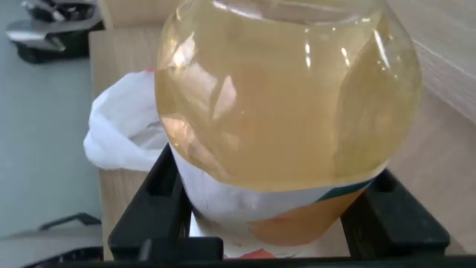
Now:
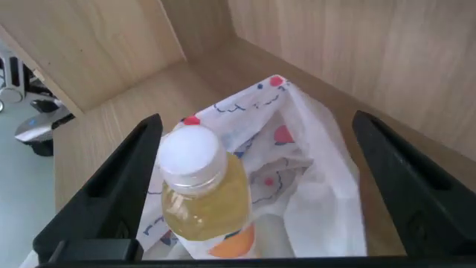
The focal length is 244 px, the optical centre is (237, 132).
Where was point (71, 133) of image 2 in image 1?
[103, 40]
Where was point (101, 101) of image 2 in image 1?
[130, 26]
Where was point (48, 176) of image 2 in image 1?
[28, 81]
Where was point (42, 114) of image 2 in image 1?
[34, 20]
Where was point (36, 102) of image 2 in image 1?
[35, 7]
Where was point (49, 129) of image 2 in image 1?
[42, 37]
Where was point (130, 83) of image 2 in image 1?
[157, 21]
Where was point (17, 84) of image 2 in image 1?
out of view
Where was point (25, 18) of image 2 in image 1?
out of view
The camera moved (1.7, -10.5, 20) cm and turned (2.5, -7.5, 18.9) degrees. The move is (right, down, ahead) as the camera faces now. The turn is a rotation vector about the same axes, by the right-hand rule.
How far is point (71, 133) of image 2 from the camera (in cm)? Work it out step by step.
In image 1: (103, 40)
Lens distortion: small
With the camera's turn undone = (103, 40) rotated by (-2.5, 7.5, -18.9) degrees = (124, 97)
Parallax in x = 124 - 71 = 53 px
Pixels from centre = 124 - 237 = -113 px
Depth = (focal length * move right - pixels from centre * move ahead) / parallax = (244 * 1.7 - (-113) * 20) / 53 = (414.8 - (-2260)) / 53 = 2674.8 / 53 = 50.5 cm
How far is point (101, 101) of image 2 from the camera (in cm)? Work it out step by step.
In image 1: (130, 26)
Lens distortion: small
With the camera's turn undone = (130, 26) rotated by (-2.5, 7.5, -18.9) degrees = (142, 76)
Parallax in x = 142 - 101 = 41 px
Pixels from centre = 142 - 237 = -95 px
Depth = (focal length * move right - pixels from centre * move ahead) / parallax = (244 * 1.7 - (-95) * 20) / 41 = (414.8 - (-1900)) / 41 = 2314.8 / 41 = 56.5 cm
